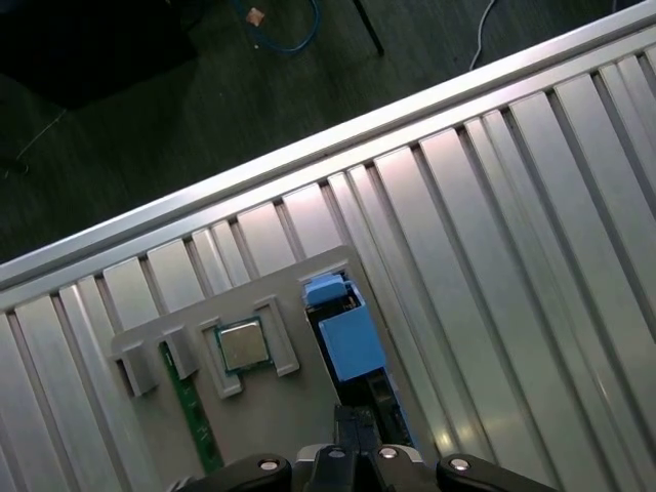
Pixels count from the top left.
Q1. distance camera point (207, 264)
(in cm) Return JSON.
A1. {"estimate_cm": 32.7}

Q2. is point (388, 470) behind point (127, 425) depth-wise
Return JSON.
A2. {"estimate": false}

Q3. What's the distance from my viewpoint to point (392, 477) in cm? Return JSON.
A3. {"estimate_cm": 9.8}

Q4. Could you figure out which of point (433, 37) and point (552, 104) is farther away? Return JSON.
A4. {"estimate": "point (433, 37)"}

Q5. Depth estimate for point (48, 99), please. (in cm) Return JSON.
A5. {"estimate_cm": 110.1}

